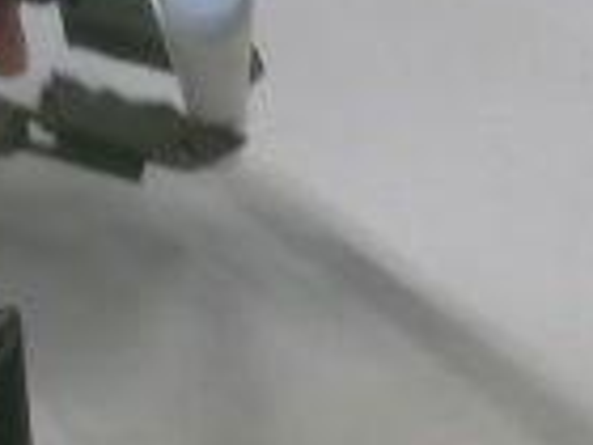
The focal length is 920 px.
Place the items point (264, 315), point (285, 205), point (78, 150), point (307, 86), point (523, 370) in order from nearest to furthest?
point (78, 150)
point (523, 370)
point (264, 315)
point (285, 205)
point (307, 86)

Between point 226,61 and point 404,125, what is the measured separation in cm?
16.2

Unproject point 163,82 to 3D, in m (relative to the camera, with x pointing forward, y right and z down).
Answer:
(0.358, -0.051, -0.053)

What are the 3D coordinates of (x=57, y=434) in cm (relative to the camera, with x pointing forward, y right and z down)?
(25.1, -6.6, 5.9)

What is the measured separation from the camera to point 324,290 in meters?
0.270

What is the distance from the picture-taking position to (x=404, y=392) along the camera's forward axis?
24.0 cm

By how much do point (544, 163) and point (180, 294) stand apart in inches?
4.72

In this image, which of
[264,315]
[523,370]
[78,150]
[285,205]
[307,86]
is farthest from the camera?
[307,86]

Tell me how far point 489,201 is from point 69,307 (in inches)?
5.23

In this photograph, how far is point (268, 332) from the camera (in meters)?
0.262

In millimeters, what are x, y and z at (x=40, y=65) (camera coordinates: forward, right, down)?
(382, -104, -63)

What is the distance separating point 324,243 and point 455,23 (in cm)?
11.5

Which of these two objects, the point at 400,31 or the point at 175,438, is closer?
the point at 175,438

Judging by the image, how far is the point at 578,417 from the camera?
0.225 meters

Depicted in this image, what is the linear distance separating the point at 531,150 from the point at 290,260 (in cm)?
8.5

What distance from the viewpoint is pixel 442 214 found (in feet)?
0.927

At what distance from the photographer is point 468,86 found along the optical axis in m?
0.322

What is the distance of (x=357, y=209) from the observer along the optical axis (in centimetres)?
29.1

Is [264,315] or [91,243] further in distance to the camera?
[91,243]

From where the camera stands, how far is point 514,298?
25.5 centimetres

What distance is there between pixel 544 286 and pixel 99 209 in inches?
5.84

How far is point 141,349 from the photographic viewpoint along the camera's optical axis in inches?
10.50

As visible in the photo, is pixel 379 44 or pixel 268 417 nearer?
pixel 268 417
